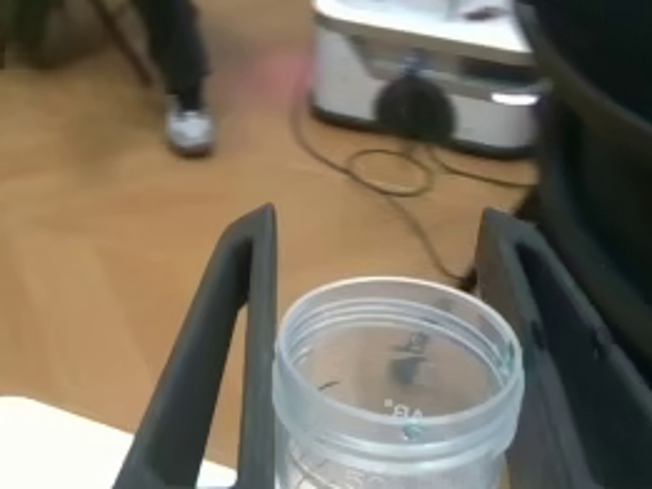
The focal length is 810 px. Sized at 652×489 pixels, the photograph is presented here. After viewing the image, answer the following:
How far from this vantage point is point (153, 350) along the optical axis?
4.718 feet

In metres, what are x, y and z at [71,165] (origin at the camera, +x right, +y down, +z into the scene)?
(-0.590, -0.181, 1.862)

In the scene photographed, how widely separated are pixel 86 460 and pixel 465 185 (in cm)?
150.9

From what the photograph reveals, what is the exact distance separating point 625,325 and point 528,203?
29.8 centimetres

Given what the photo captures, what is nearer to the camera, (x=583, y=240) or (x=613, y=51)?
(x=613, y=51)

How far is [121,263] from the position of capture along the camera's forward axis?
5.302 feet

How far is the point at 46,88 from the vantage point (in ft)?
6.972

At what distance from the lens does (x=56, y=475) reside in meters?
0.430

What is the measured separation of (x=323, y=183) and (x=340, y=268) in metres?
0.287

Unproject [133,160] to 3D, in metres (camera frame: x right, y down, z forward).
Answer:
(-0.450, -0.195, 1.885)

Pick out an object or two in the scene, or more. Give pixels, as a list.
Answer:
- clear test tube [395,412]

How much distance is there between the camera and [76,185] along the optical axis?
1.812 metres

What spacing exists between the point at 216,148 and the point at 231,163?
0.072 metres

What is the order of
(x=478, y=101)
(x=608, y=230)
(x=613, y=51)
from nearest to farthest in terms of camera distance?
(x=613, y=51) < (x=608, y=230) < (x=478, y=101)

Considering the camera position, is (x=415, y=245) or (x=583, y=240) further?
(x=415, y=245)

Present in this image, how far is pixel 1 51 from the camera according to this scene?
227.3 cm

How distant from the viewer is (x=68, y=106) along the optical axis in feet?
6.767

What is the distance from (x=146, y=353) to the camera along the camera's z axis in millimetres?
1433
